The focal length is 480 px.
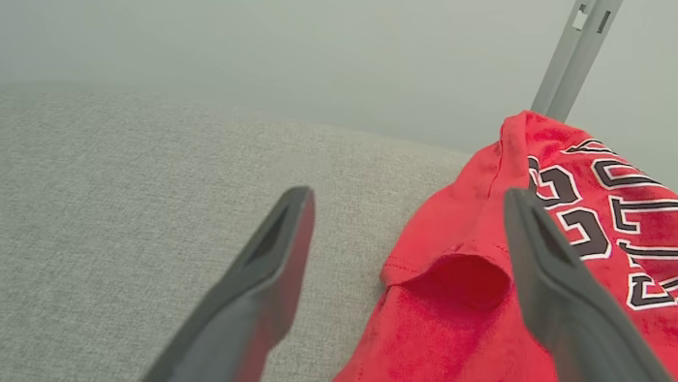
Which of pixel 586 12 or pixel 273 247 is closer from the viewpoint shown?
pixel 273 247

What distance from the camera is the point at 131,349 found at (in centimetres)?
22.7

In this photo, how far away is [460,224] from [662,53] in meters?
0.657

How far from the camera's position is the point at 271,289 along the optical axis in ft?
0.270

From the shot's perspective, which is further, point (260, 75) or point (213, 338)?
point (260, 75)

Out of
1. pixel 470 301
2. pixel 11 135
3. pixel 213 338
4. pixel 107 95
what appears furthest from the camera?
pixel 107 95

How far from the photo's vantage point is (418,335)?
231 millimetres

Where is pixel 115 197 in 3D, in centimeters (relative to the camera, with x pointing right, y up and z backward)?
(-13.9, -0.4, -31.1)

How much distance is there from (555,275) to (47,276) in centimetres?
25.5

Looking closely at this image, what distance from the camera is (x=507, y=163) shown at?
1.017 feet

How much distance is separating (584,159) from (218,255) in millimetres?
260

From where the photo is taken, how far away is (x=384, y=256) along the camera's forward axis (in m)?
0.300

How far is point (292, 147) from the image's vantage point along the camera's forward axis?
1.324 ft

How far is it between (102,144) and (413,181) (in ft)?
0.773

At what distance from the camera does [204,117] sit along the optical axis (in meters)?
0.431

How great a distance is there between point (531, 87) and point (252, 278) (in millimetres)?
744

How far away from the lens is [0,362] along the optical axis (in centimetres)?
21.4

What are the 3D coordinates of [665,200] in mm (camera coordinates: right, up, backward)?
(217, -6, -290)

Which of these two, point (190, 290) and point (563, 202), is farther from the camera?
point (563, 202)

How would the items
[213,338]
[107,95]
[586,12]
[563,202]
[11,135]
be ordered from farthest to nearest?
1. [586,12]
2. [107,95]
3. [11,135]
4. [563,202]
5. [213,338]

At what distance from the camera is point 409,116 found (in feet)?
2.519

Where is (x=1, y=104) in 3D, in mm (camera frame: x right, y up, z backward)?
(-271, 70, -402)

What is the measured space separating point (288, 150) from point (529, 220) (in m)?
0.320
